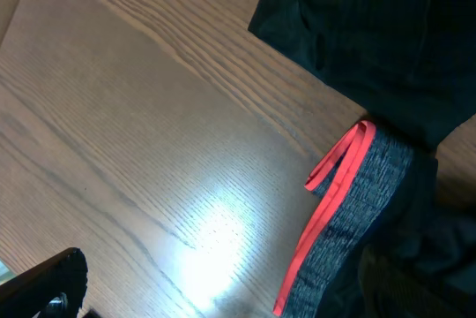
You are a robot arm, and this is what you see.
Could you tell me how far to the left or right the black garment at 403,53 is from the fingers? In mm, please.
right 146 mm

how far is the black garment at 403,53 off the gripper line vertically in the hand cam
In mm, please.
up 49 mm

How far forward, along the gripper's axis, is the black garment at 403,53 from the tips of the jaws? In mm, please.
164 mm

